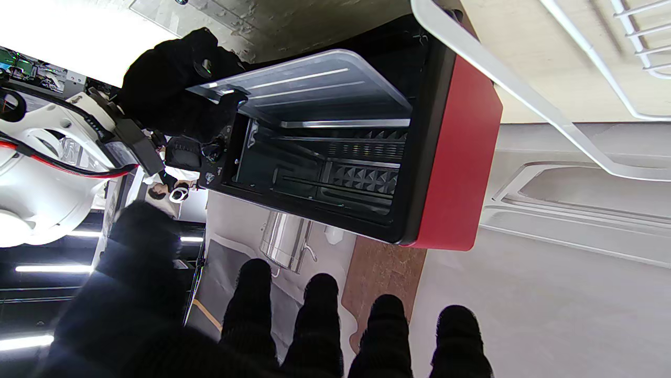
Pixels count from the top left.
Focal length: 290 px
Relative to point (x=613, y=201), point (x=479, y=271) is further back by 9.3cm.
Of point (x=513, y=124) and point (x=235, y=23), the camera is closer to point (x=235, y=23).
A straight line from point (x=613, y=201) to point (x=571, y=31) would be 31.1cm long.
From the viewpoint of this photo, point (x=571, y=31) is 15.7cm away.
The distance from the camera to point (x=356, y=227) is 21.3cm.
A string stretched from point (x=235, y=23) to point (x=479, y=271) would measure 47.8cm.
